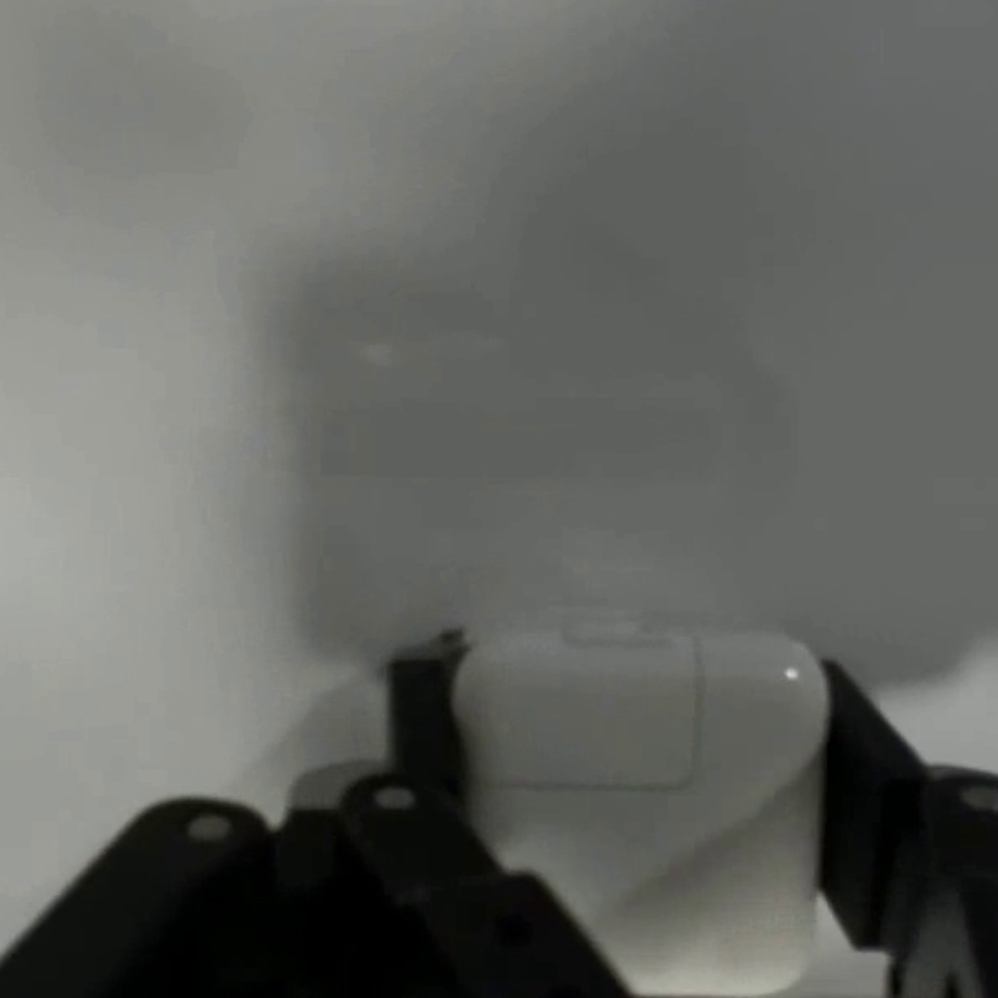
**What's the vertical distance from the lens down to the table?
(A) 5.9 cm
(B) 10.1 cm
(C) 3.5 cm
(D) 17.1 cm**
(D) 17.1 cm

